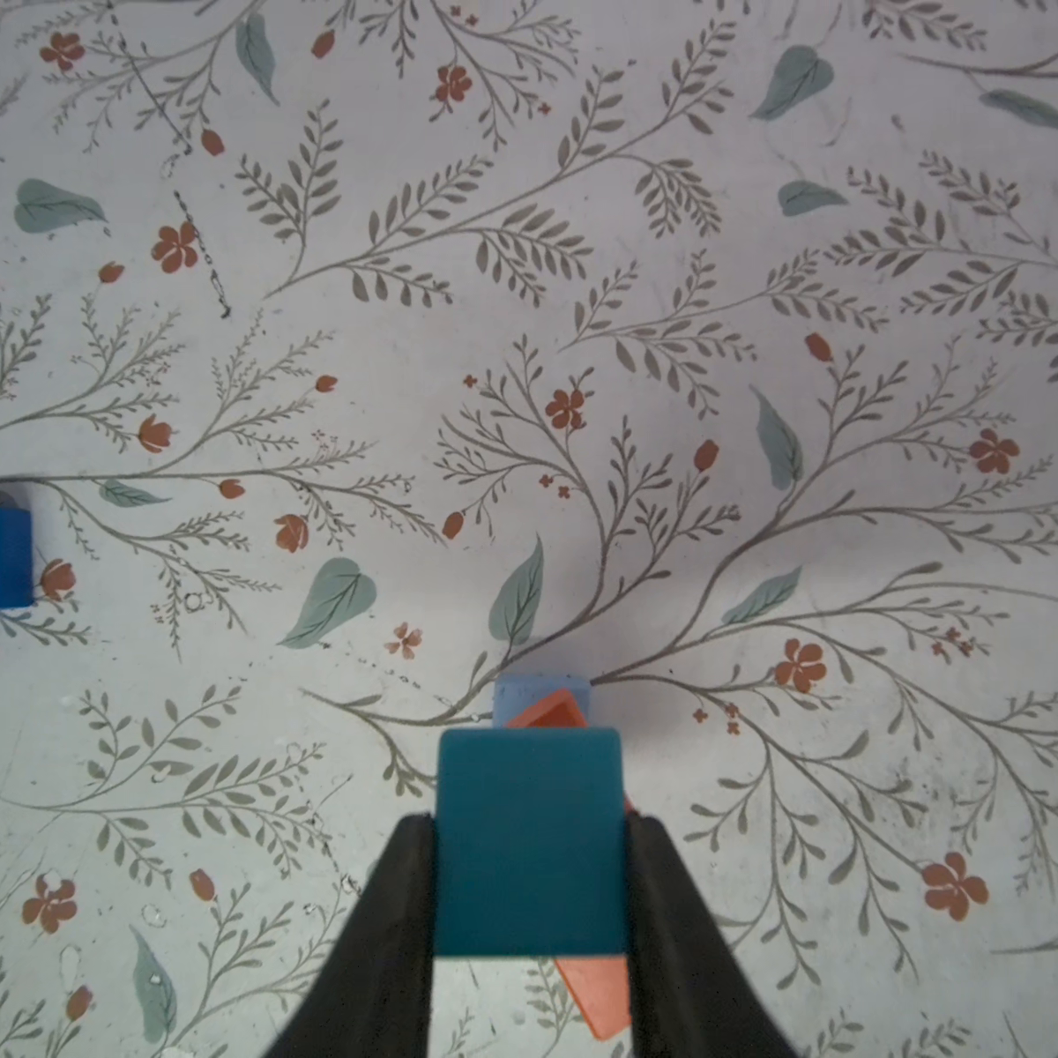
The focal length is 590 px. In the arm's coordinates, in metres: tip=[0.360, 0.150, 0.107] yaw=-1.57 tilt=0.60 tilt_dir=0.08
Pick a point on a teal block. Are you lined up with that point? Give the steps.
Teal block: pixel (530, 825)
Spot straight below the gripper: (525, 852)
Offset right in the image ≈ 0.001 m
Offset up in the image ≈ 0.006 m
Image right, in the arm's axes = (cos(yaw), sin(yaw)) = (cos(-1.57), sin(-1.57)) = (0.001, -1.000)
Image up, in the arm's axes = (-sin(yaw), cos(yaw)) = (1.000, 0.001)
Move = offset right * image right + offset up * image up = 0.001 * (0.001, -1.000) + 0.006 * (1.000, 0.001) = (0.006, -0.001) m
New position = tip + move = (0.360, 0.150) + (0.006, -0.001) = (0.366, 0.149) m
Length of the move = sqrt(0.006^2 + (-0.001)^2) = 0.006 m
Lined up (within 0.02 m)? 0.006 < 0.02, so yes
